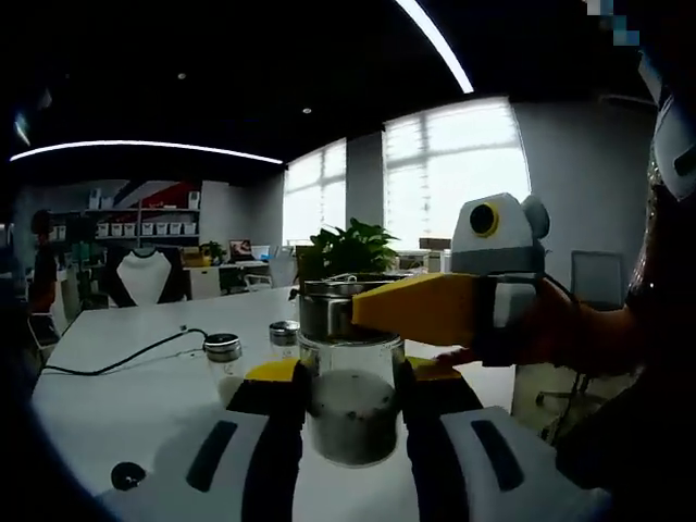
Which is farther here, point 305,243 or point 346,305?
point 305,243

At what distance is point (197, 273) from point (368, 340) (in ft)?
9.638

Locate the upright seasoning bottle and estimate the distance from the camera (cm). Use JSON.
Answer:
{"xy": [350, 406], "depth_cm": 7.8}

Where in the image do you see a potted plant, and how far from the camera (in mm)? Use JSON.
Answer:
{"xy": [350, 250], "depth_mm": 962}

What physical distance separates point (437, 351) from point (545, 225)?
1.440 feet

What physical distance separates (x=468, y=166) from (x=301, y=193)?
9.406 feet

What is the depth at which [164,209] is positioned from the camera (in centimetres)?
343.3

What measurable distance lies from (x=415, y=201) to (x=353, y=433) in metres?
2.662

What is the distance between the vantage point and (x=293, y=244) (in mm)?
4162

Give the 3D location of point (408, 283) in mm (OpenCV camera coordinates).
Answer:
(17, 8, 71)

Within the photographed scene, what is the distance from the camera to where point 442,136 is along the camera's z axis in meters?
2.236

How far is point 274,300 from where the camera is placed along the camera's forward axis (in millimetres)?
1016

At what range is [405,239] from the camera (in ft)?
8.690

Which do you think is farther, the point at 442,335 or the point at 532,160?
the point at 532,160

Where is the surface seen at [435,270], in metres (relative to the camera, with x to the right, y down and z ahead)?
(0.397, 0.053, 1.082)

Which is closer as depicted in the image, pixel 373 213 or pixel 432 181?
pixel 432 181

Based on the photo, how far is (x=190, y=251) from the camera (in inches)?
95.31

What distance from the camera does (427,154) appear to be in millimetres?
2382

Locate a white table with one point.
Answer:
[143, 381]

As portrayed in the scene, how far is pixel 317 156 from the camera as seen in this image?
3661 mm

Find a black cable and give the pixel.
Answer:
(121, 362)
